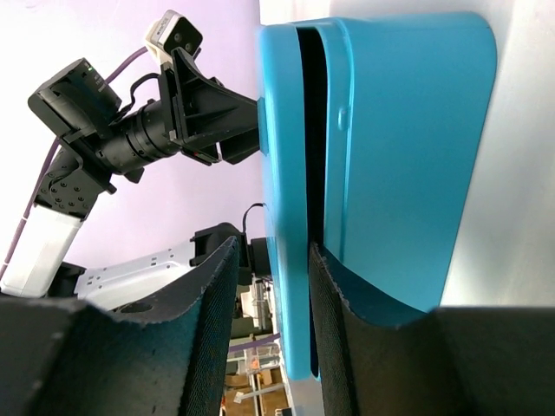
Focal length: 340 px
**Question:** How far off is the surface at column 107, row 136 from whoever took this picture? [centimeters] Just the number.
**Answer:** 35.1

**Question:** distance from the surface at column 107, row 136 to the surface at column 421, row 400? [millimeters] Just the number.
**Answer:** 379

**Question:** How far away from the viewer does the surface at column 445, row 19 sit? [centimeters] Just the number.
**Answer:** 11.9

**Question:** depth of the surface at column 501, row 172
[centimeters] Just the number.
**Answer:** 11.8

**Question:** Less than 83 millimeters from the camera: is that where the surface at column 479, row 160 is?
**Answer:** Nope.

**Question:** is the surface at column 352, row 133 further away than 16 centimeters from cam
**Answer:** Nope.

